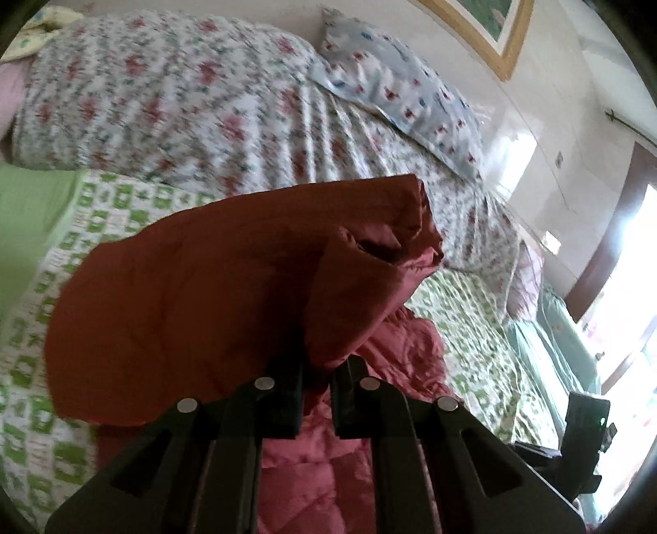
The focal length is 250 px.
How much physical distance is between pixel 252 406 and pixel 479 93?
939 millimetres

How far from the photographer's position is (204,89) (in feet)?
0.97

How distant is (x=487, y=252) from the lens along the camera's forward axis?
2.432 feet

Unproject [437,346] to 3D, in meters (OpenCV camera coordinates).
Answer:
(0.192, 0.124, 0.355)

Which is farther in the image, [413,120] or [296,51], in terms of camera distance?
[413,120]

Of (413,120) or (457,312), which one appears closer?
(413,120)

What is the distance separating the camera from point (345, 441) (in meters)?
0.21

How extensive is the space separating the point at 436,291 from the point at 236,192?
21.38 inches

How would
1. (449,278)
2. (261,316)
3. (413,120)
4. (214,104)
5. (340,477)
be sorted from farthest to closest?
(449,278) > (413,120) > (214,104) > (340,477) > (261,316)

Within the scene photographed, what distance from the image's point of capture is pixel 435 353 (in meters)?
0.35

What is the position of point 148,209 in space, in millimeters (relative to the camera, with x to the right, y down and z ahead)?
(-290, -101, 360)

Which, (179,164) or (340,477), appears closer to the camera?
(340,477)

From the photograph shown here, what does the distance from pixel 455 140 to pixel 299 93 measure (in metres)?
0.40

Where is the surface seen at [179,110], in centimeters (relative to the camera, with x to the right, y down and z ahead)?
(-21.8, -25.1, 30.1)

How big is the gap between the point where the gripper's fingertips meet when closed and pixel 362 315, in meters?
0.05

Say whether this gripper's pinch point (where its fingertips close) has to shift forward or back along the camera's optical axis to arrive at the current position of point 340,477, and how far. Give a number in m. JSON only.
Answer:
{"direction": "forward", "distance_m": 0.066}

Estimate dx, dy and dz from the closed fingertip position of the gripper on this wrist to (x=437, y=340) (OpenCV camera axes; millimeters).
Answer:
(193, 81, 229)

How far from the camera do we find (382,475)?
0.140 ft

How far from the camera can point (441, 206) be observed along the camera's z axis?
0.64 m

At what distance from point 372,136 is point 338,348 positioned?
494 millimetres

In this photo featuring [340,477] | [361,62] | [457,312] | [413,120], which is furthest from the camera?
[457,312]

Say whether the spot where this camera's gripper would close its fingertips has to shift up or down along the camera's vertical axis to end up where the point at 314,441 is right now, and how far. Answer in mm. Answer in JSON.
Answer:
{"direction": "down", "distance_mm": 131}

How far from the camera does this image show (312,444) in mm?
196

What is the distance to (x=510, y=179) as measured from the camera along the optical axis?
0.81 metres

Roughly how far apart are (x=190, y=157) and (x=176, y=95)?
11.6 cm

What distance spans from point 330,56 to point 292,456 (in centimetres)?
60.8

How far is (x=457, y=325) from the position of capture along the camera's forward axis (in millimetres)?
554
